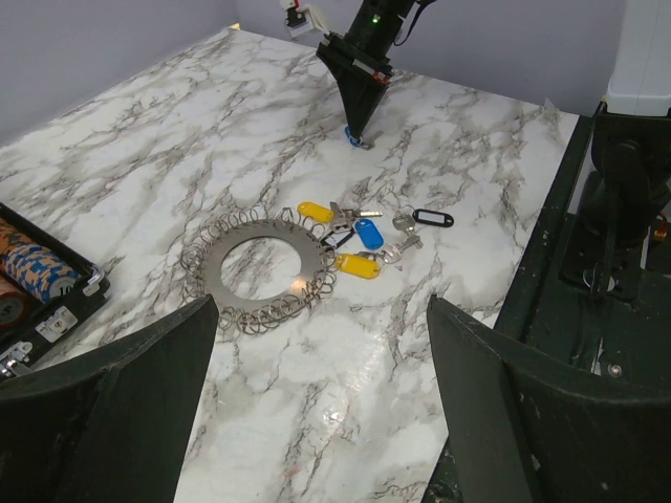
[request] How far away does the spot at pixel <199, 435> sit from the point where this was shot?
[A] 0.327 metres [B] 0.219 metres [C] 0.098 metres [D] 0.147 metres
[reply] [A] 0.327 metres
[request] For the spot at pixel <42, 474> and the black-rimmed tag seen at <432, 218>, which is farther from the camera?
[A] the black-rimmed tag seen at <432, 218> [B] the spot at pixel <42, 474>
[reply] [A] the black-rimmed tag seen at <432, 218>
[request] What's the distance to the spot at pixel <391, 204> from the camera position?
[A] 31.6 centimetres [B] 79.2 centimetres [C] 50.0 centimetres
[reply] [C] 50.0 centimetres
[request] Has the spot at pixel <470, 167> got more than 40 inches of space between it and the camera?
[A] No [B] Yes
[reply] [A] No
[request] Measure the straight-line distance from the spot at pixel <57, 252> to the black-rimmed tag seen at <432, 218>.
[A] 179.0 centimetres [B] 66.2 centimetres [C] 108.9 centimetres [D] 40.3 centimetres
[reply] [D] 40.3 centimetres
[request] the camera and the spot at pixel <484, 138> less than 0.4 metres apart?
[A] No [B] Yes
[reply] [A] No
